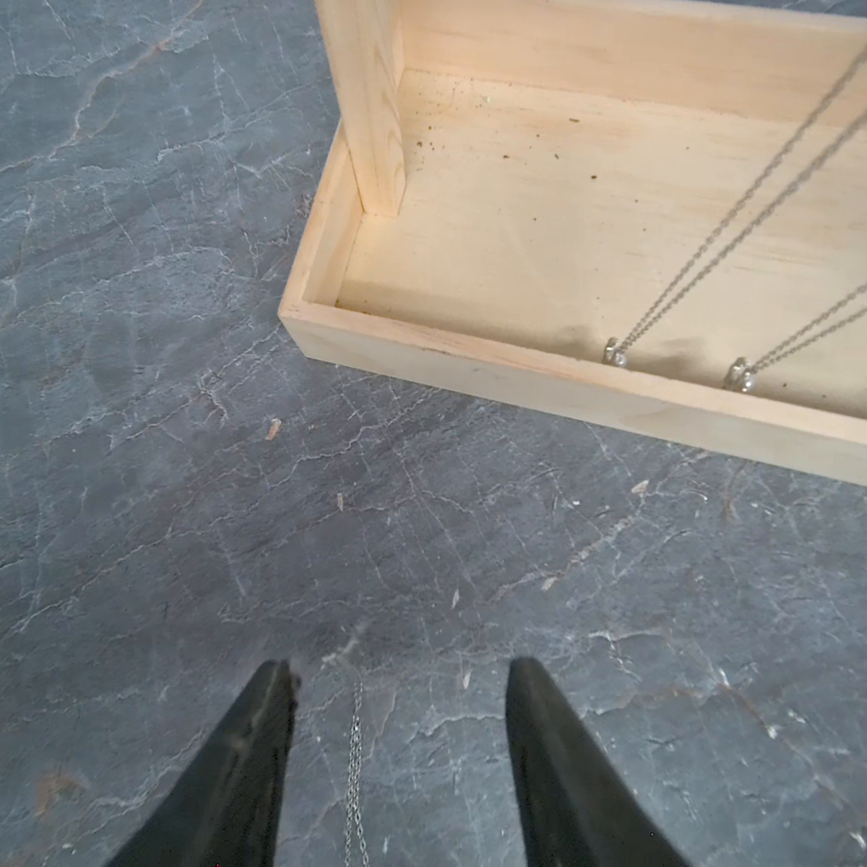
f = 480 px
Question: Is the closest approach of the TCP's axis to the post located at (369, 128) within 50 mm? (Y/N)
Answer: N

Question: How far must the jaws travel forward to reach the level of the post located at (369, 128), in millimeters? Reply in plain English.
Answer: Approximately 131 mm.

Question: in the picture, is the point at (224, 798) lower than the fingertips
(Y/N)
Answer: Y.

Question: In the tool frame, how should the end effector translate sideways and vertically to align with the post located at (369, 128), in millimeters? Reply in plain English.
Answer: It's 6 mm left and 97 mm up in the gripper's frame.

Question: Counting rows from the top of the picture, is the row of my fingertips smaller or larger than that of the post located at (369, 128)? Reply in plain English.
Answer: The row number is larger for the fingertips.

